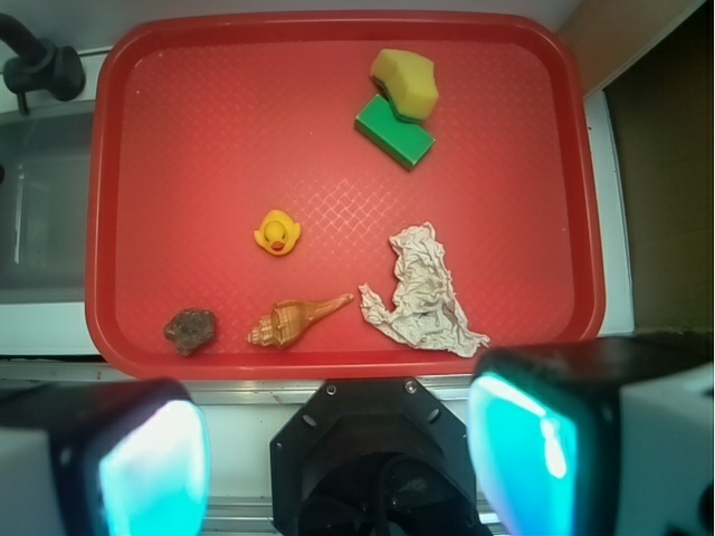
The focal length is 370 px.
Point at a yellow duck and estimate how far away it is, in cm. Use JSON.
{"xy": [277, 232], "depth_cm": 27.7}
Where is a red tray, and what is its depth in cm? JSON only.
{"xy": [112, 200], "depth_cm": 28.9}
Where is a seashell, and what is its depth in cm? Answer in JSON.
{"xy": [293, 321], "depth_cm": 26.6}
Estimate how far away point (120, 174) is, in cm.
29.5
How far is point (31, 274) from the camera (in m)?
0.291
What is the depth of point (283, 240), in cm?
27.8
